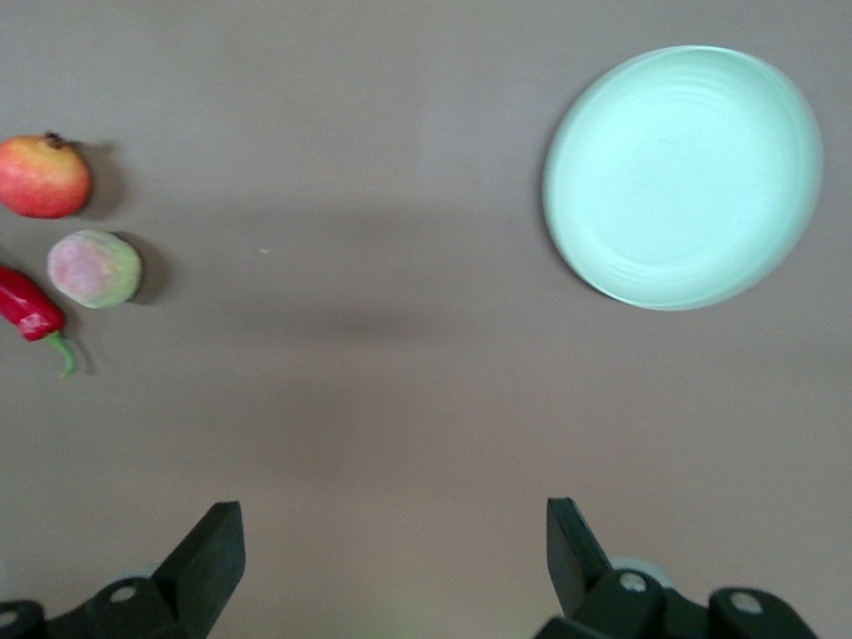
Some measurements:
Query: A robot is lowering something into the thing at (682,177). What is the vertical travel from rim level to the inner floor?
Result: 0.6 inches
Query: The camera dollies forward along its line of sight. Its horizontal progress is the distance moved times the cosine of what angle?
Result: 73 degrees
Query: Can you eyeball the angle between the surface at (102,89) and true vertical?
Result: 90 degrees
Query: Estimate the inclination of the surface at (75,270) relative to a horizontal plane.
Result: 12 degrees
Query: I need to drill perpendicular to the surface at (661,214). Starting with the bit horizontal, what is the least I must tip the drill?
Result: 88 degrees
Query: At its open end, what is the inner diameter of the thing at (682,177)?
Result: 8.4 inches
